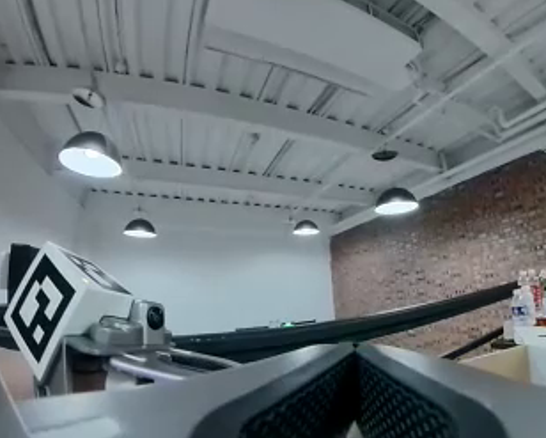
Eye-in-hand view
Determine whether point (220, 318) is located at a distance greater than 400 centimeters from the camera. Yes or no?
yes
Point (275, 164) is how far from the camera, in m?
Approximately 4.339 meters.
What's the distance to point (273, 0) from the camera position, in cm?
Close to 137.2 centimeters.
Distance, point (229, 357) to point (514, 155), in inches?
Around 143.9 inches, point to point.
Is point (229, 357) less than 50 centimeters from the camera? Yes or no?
no
